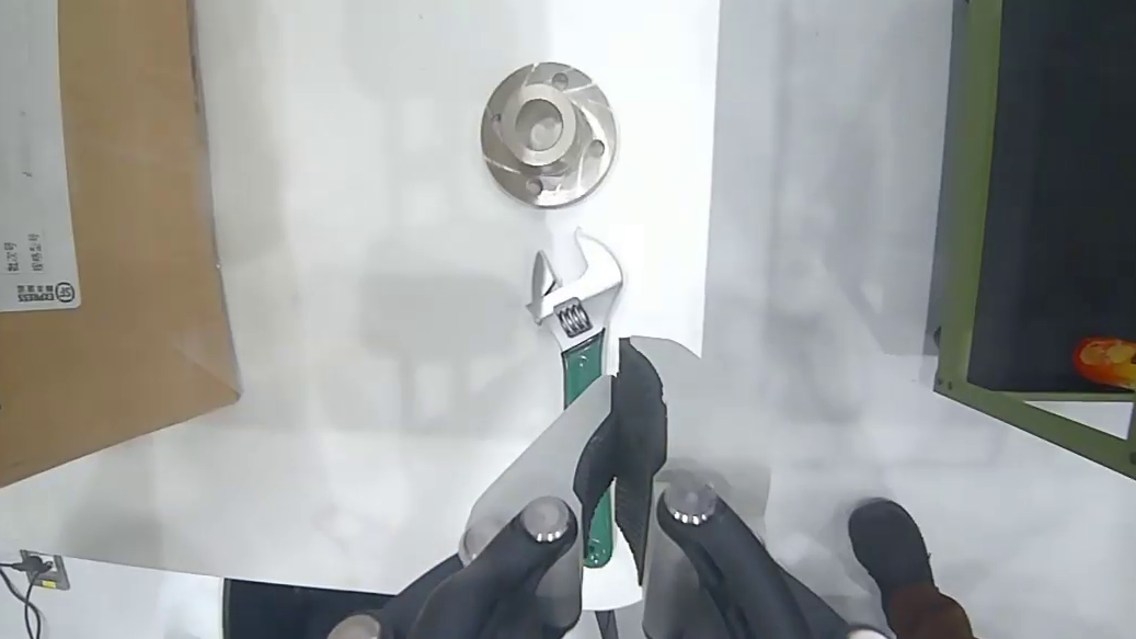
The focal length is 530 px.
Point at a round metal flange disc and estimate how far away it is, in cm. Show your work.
Position in the image: (549, 124)
Edge pixels: (548, 63), (548, 207)
Size in the image = 207 - 63 = 144 px
Real size ≈ 5.8 cm
Depth = focal length * real size / size in the image = 530 * 5.8 / 144 = 21.3 cm
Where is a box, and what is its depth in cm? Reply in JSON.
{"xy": [37, 389], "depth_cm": 16.7}
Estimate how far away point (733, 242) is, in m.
0.78
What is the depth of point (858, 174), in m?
0.75
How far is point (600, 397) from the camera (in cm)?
12.3
